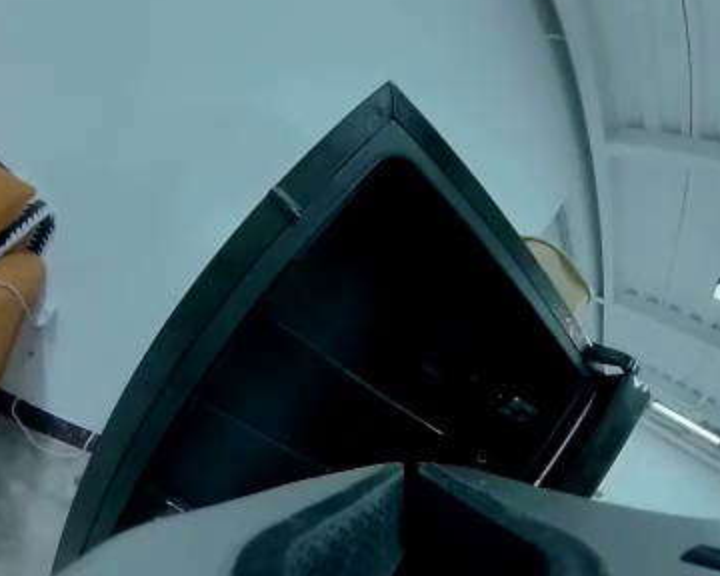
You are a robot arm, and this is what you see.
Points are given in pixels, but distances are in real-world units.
Measure the straight-line distance from the spot at column 635, row 143 to the spot at column 569, row 425. Reply in plain English.
Straight-line distance, the spot at column 635, row 143 to the spot at column 569, row 425: 2.025m.

Which one is closer to the lens, the spot at column 635, row 143 or the spot at column 569, row 425, in this image? Use a full sentence.
In this photo, of the spot at column 635, row 143 and the spot at column 569, row 425, the one closer to the camera is the spot at column 569, row 425.

Is the spot at column 147, row 143 nearer the camera than the spot at column 517, row 185, or is it the reverse? Use a full sentence.
Looking at the spot at column 147, row 143 and the spot at column 517, row 185, what sits nearer the lens is the spot at column 147, row 143.

Depth check: is the spot at column 189, row 191 in front of the spot at column 489, row 73 from the camera's point of view? (yes/no)
Yes.

For the log: distance between the spot at column 489, row 73 and the spot at column 517, row 185? Use a full sentence.
Taking depth into account, the spot at column 489, row 73 and the spot at column 517, row 185 are 0.573m apart.

